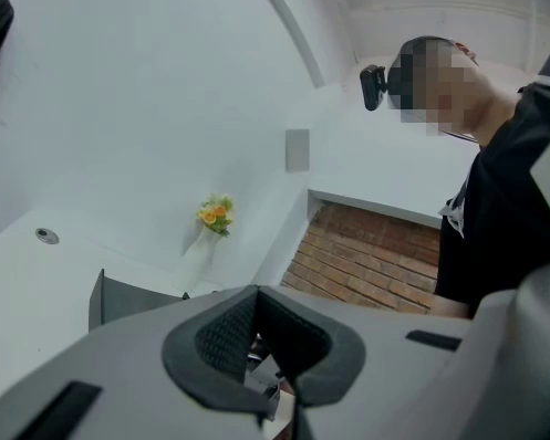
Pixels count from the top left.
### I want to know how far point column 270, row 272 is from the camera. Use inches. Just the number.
31.0

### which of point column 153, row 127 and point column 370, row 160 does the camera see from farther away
point column 370, row 160

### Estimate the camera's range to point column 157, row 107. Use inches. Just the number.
14.4

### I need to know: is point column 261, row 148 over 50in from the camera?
No.

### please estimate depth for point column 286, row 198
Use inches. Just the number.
32.0

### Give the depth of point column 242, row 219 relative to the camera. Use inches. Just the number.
29.6

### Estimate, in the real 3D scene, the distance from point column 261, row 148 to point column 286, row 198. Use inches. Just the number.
10.4

